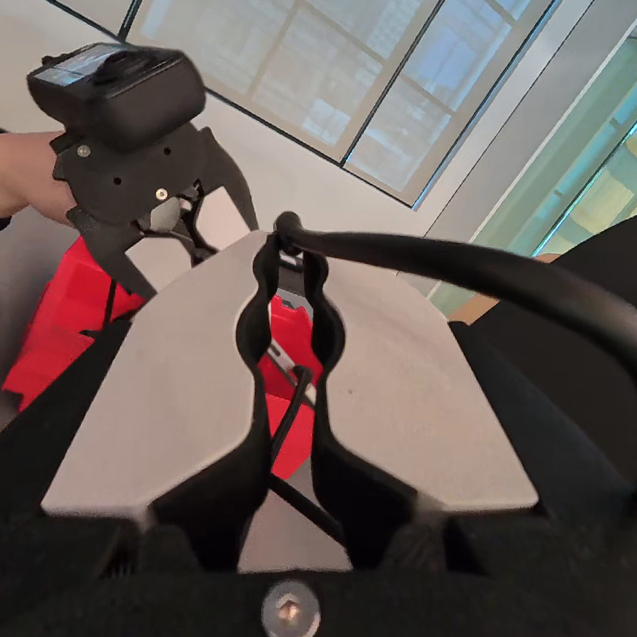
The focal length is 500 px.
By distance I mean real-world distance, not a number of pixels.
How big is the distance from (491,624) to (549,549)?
0.049ft

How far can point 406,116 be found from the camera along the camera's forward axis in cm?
329.7

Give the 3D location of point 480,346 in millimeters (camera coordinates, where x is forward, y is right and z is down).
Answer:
(92, 29, 5)

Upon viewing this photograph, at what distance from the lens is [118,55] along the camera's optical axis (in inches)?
6.91

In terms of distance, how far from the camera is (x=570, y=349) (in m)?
0.45

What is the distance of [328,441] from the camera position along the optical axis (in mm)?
75

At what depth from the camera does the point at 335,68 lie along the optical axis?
116.50 inches

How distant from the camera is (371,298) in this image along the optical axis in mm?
103

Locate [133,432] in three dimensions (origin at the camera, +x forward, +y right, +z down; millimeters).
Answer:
(75, -28, 16)

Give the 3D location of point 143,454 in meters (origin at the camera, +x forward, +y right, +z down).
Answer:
(0.072, -0.025, 0.019)

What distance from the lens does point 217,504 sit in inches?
2.86

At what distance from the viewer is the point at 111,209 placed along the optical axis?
241 millimetres

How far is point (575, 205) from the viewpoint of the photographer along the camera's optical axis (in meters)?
4.27
